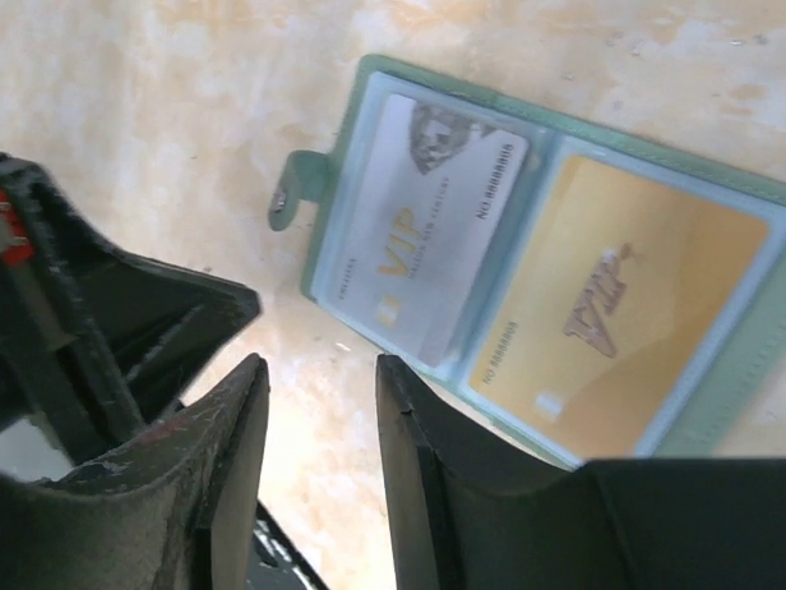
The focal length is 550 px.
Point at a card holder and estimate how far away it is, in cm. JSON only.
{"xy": [583, 271], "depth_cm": 17.4}
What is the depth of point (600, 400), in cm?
17.6
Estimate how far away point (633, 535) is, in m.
0.032
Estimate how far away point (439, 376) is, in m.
0.202
